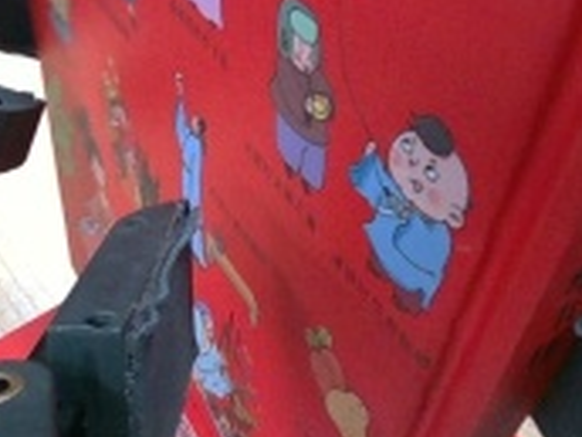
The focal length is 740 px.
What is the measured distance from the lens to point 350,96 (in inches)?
2.63

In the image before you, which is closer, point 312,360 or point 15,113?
point 312,360

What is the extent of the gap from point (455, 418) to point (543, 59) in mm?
39

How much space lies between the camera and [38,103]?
0.179m

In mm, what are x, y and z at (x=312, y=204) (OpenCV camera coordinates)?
(2, -2, 79)

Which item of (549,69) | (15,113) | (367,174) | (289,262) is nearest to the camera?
(549,69)

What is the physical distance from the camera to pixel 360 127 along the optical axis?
0.219 feet

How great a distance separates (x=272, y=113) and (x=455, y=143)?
29 millimetres

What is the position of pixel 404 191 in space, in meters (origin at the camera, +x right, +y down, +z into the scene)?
(0.010, -0.002, 0.064)

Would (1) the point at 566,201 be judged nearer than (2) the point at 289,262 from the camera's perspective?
Yes

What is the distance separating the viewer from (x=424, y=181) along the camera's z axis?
0.200 ft

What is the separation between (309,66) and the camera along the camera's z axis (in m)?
0.071

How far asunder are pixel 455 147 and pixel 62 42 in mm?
151

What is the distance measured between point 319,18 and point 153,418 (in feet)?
0.136

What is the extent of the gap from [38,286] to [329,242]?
249 millimetres

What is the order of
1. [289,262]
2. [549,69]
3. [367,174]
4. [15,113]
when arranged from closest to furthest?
1. [549,69]
2. [367,174]
3. [289,262]
4. [15,113]

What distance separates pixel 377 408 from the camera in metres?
0.080

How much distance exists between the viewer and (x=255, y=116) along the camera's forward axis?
8.4 cm

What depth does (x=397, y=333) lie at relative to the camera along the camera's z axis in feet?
0.236

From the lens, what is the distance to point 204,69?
0.093 metres

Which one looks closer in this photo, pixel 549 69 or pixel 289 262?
pixel 549 69

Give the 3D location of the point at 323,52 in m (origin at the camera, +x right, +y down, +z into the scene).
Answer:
(0.003, -0.015, 0.068)
